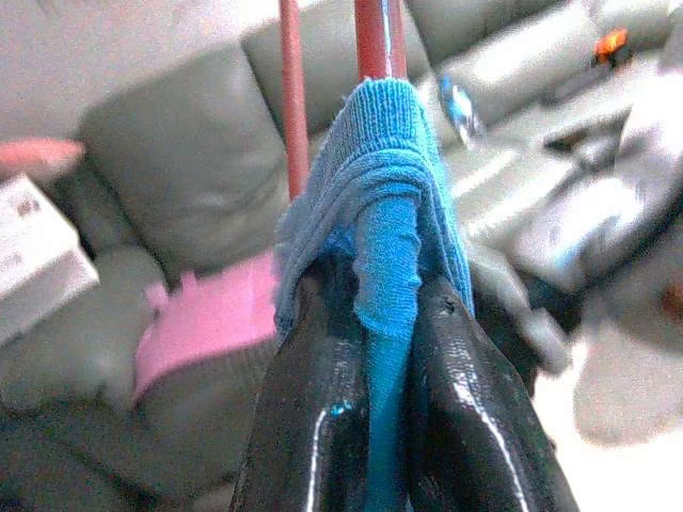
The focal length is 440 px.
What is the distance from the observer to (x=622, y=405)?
3.026ft

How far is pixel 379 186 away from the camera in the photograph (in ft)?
0.24

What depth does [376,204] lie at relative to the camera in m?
0.07

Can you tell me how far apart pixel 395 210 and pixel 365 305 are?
0.02 metres

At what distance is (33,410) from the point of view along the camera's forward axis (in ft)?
2.77

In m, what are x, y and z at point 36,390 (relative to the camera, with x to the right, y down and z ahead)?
(-0.589, 0.259, 0.829)

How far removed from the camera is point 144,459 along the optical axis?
931 mm

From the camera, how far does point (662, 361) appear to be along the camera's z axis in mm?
963

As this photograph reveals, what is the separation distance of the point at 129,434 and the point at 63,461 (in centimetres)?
15.8

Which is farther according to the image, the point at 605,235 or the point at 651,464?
the point at 651,464

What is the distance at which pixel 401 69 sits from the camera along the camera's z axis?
0.10 meters

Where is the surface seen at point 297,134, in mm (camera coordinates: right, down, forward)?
(-21, -54, 195)

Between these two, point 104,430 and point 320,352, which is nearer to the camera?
point 320,352

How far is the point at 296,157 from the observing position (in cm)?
18.8

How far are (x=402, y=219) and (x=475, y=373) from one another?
27 mm

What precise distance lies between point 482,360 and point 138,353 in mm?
1010

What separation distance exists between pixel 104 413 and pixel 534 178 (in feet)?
3.44

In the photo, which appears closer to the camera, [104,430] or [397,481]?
[397,481]

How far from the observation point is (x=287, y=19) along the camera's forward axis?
0.781 feet

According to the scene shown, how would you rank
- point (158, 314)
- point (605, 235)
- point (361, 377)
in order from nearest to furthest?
1. point (361, 377)
2. point (605, 235)
3. point (158, 314)

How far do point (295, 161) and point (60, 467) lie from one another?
1.05 m

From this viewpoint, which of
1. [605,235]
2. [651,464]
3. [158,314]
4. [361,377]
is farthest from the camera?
[158,314]

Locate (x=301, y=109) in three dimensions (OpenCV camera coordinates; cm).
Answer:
(-2.0, -7.0, 20.5)
